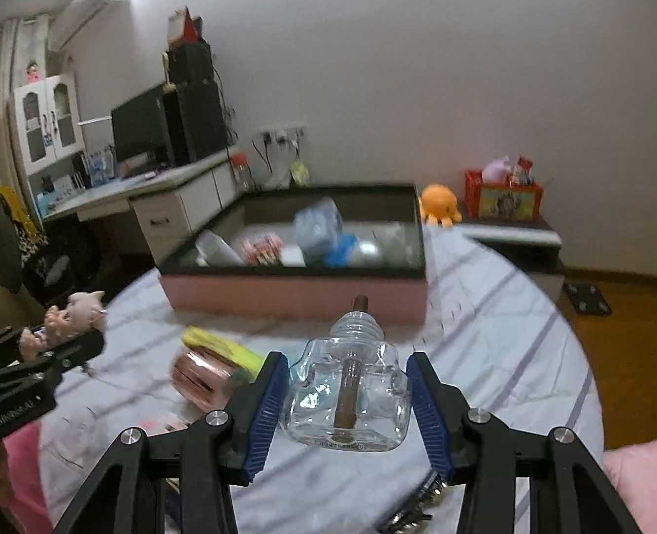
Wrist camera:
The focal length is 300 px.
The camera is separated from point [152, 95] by 1.218 metres.
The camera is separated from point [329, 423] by 0.099 metres.
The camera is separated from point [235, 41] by 1.147 metres.
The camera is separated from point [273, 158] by 1.444 metres.
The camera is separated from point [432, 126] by 1.201 metres.
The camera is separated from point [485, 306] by 0.262 metres.
